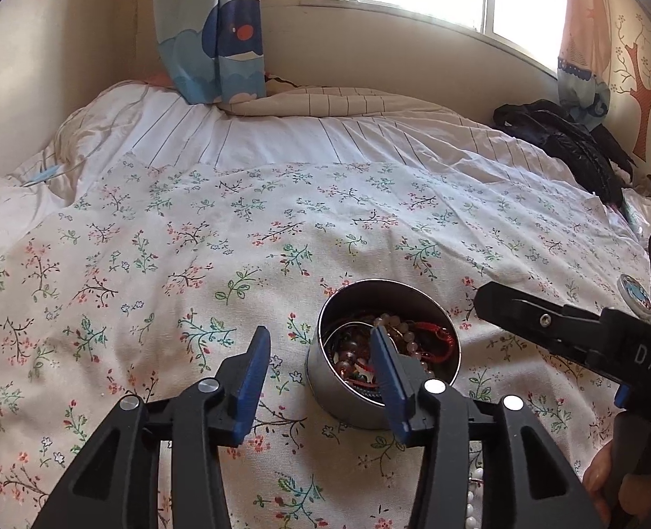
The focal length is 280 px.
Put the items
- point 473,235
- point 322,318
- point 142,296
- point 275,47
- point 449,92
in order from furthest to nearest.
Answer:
point 449,92
point 275,47
point 473,235
point 142,296
point 322,318

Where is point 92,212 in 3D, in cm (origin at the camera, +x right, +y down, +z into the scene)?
(-34.7, -7.8, 29.6)

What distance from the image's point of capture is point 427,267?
25.5 centimetres

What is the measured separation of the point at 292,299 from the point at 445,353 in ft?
0.415

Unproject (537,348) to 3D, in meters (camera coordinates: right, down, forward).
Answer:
(0.189, 0.074, 0.182)

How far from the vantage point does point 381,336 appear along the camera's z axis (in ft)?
0.337

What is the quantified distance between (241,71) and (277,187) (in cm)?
56.2

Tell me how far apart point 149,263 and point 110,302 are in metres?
0.071

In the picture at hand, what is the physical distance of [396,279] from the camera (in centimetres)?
25.4

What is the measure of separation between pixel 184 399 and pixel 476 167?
24.97 inches

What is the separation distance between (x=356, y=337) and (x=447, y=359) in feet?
0.220

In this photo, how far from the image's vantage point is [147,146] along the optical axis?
44.2 cm

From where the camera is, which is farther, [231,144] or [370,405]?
[231,144]

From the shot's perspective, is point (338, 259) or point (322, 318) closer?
point (322, 318)

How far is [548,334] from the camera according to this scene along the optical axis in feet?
0.273

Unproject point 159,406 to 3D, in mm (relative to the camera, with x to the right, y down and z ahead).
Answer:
(-53, 46, 69)

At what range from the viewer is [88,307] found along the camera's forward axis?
0.171 metres

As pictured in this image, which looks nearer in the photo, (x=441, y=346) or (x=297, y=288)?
(x=441, y=346)

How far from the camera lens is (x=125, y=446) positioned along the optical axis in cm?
4.4

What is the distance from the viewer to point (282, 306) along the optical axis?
0.705 feet

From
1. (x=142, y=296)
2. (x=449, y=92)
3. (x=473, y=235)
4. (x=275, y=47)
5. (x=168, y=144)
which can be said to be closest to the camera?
(x=142, y=296)

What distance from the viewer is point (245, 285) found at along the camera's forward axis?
0.706 ft

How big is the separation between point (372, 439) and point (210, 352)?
0.120m
